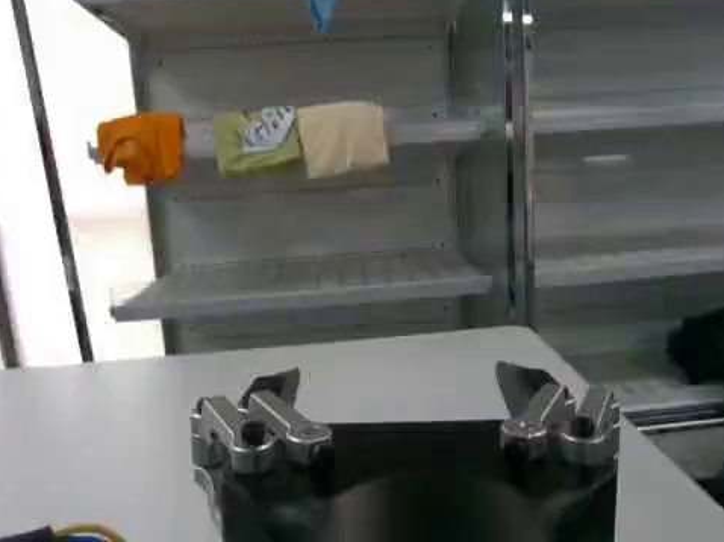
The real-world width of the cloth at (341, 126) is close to 0.19 meters.
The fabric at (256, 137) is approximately 0.18 meters in width.
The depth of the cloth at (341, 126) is 1.12 meters.
